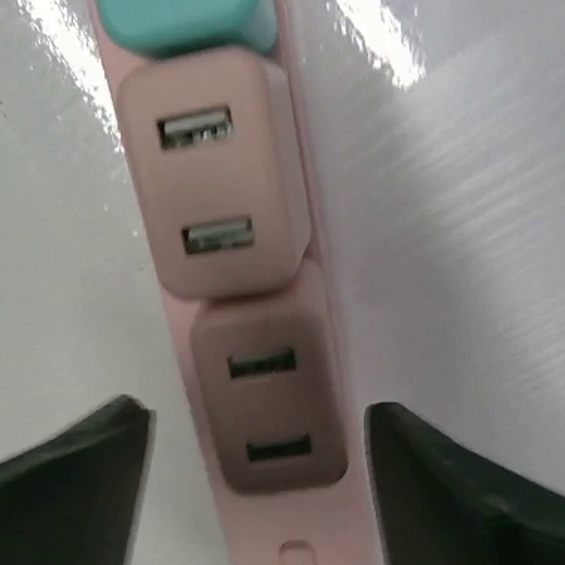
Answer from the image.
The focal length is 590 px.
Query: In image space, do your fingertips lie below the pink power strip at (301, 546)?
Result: No
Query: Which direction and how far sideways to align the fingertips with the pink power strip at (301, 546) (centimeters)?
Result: 1.4 cm right
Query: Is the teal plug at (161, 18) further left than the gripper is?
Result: Yes
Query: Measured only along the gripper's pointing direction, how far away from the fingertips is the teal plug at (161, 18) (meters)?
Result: About 0.013 m
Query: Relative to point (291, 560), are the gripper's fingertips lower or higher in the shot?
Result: Higher
